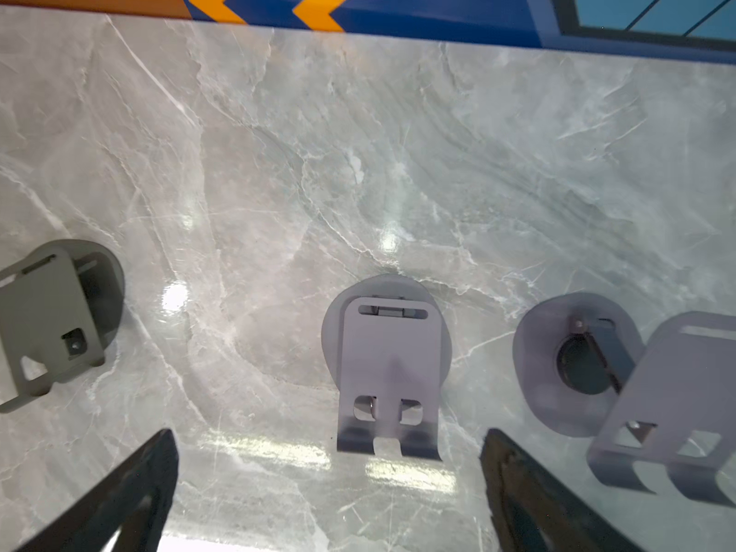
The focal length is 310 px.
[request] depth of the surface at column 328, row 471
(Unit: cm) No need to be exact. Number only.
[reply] 20
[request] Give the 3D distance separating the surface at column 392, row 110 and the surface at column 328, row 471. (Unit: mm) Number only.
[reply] 240
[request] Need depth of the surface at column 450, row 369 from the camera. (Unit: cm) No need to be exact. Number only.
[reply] 22
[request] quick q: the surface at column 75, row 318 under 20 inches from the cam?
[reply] yes
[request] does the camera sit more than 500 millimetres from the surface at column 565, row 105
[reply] no
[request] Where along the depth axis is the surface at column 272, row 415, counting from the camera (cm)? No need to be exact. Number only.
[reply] 20
